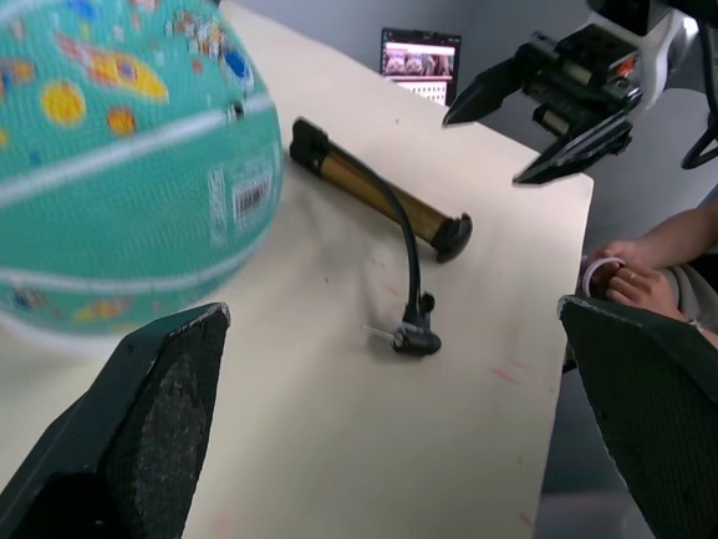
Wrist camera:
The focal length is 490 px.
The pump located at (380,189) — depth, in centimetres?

41.8

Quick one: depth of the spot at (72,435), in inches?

2.3

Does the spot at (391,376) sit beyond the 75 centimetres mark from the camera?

no

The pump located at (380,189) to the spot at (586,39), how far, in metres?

0.186

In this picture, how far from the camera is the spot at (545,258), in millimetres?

487

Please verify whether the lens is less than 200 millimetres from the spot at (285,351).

no

